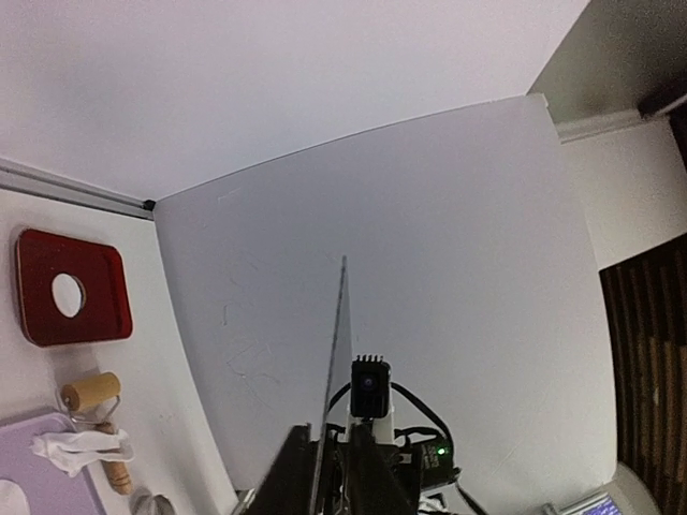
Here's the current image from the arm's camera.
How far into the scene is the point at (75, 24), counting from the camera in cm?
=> Around 24.7 centimeters.
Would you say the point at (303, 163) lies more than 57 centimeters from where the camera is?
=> Yes.
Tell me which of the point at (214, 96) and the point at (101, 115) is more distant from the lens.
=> The point at (214, 96).
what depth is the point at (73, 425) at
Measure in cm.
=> Around 37.1 centimeters.
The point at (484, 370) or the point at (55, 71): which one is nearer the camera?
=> The point at (55, 71).
